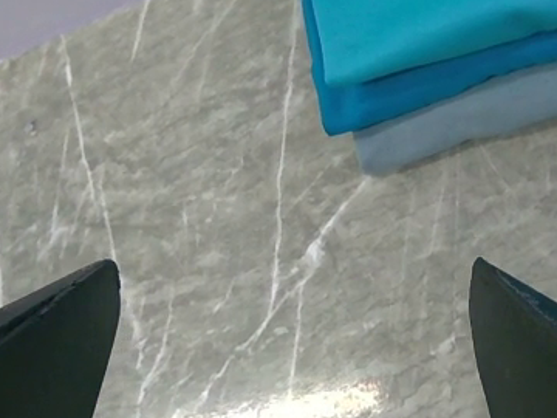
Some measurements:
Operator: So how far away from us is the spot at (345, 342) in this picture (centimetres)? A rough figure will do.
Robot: 38
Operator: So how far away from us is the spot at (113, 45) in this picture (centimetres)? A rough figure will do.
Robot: 54
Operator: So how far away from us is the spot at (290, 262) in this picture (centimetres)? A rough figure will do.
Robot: 41
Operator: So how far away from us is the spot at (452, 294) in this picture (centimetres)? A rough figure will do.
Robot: 36
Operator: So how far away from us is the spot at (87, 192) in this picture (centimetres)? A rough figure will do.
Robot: 50
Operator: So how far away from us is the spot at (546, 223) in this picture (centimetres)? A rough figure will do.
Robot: 35
